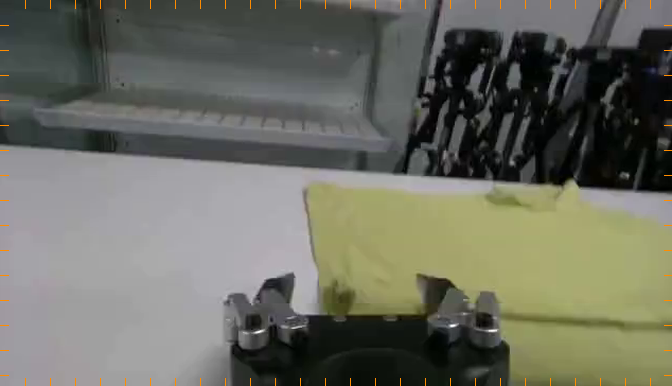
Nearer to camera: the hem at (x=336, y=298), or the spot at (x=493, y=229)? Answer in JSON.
{"result": "hem at (x=336, y=298)"}

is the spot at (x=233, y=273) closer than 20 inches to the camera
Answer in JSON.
{"result": true}

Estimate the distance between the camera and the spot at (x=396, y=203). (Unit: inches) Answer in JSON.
{"result_in": 17.8}

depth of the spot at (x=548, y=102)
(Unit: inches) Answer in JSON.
{"result_in": 54.3}

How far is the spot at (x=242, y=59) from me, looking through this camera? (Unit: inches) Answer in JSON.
{"result_in": 47.1}

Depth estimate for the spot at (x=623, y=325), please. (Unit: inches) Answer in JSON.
{"result_in": 11.2}

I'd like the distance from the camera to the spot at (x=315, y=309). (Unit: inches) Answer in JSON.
{"result_in": 10.2}

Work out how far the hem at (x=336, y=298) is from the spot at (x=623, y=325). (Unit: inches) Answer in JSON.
{"result_in": 9.4}

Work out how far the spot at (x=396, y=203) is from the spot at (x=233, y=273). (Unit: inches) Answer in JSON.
{"result_in": 9.4}

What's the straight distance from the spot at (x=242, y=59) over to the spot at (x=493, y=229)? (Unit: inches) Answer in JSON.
{"result_in": 41.6}

